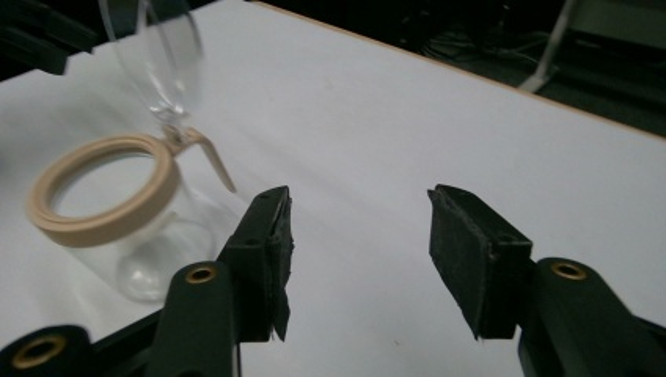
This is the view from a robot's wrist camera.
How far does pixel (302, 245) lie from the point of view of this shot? 266 mm
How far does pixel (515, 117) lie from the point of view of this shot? 361 mm
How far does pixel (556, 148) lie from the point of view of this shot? 327 mm
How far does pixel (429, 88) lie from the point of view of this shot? 403 mm
